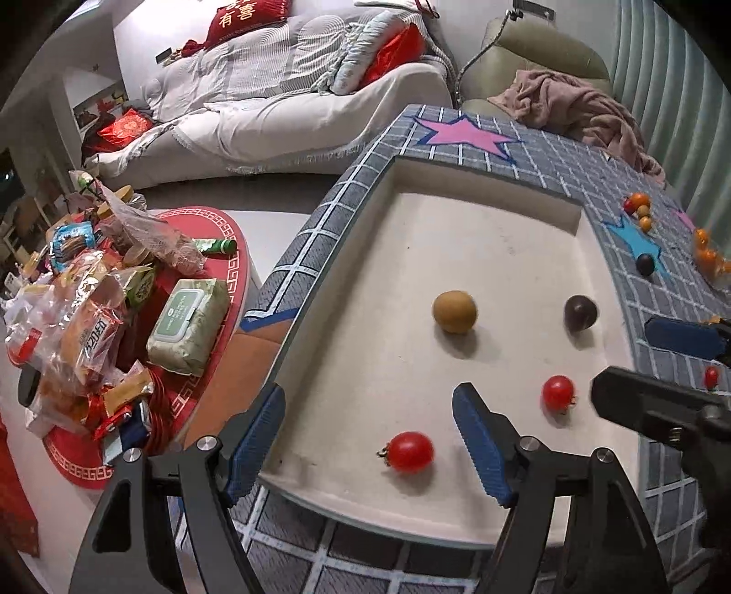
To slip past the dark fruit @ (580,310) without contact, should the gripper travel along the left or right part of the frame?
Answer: left
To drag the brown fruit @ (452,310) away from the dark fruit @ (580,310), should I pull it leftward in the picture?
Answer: yes
